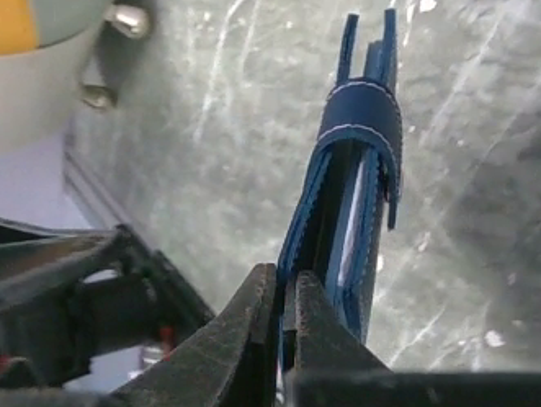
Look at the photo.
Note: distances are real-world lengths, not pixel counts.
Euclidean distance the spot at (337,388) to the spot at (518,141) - 0.223 m.
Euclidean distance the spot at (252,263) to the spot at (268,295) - 0.309 m.
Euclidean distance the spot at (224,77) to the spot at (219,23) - 0.035 m.
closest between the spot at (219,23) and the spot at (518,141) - The spot at (518,141).
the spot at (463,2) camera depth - 0.249 m.
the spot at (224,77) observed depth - 0.425 m.
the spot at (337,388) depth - 0.034 m.
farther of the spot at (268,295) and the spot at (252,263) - The spot at (252,263).
